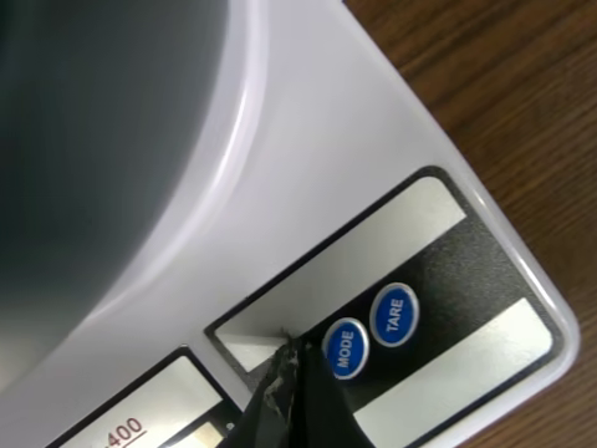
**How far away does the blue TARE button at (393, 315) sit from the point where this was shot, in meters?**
0.095 meters

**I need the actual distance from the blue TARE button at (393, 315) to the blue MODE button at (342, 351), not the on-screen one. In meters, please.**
0.015 meters

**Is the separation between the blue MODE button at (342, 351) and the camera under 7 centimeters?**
no

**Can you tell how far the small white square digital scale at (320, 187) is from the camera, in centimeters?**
9.4 centimeters

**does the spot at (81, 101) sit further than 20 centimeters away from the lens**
no

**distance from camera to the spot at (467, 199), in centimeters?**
9.1 centimeters

